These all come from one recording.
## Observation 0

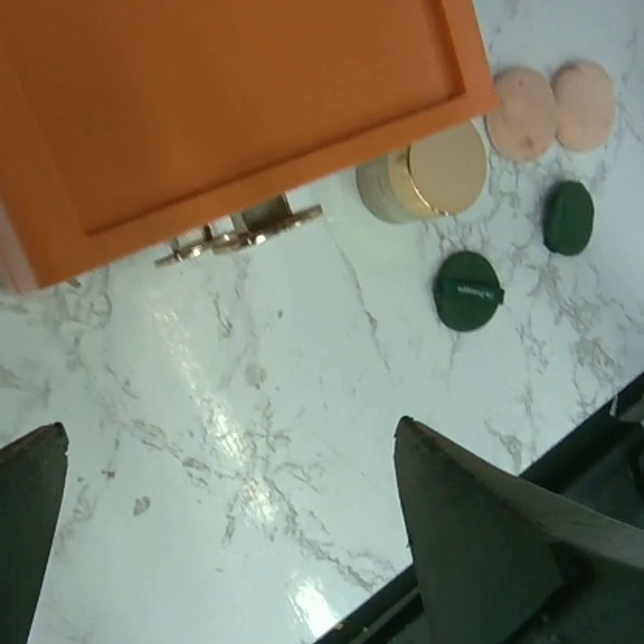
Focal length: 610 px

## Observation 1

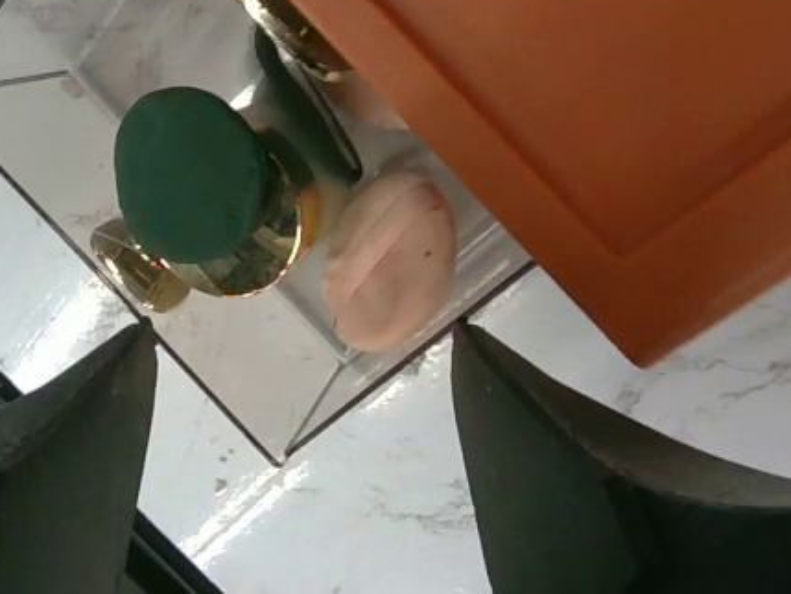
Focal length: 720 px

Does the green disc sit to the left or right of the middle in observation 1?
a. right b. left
b. left
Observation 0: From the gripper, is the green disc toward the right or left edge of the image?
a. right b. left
a. right
